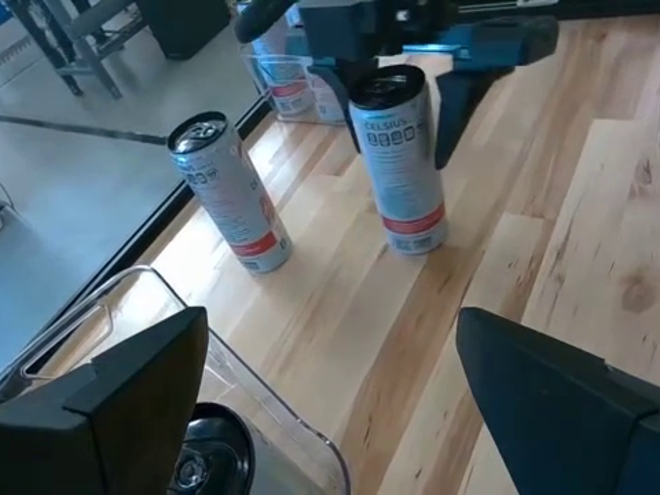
Aligning the claw with the silvery soda can at 233,462 in the gripper's frame takes 1.4 inches to the left and 3.1 inches down.
Projected onto the approach axis, the distance from the fingertips to the silvery soda can at 233,462 comes to 1.4 inches.
